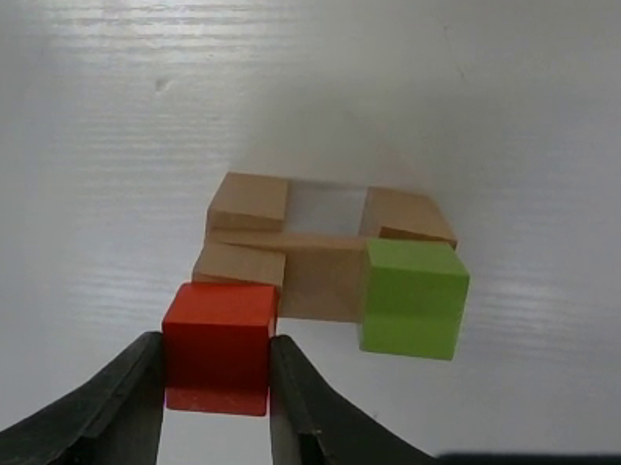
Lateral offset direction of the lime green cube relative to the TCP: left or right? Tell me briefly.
Should be right.
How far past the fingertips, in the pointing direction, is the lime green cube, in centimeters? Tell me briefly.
1.7 centimetres from the fingertips.
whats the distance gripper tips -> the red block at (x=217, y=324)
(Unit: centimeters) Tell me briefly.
Distance is 1.2 centimetres.
